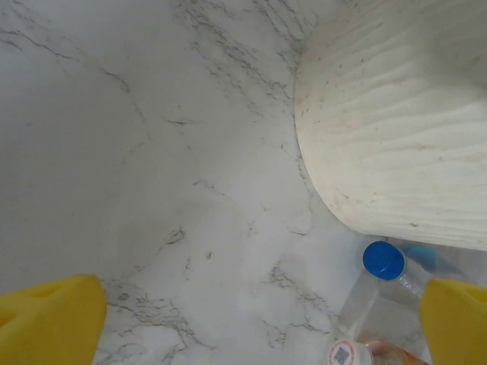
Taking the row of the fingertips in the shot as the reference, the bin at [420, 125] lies above it.
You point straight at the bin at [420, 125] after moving 0.088 meters right and 0.006 meters up.
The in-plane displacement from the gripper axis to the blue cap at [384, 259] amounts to 0.102 meters right and 0.126 meters down.
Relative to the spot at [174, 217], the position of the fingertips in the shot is lower.
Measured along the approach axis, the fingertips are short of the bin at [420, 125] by 0.120 meters.
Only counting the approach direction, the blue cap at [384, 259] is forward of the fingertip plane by 0.159 meters.
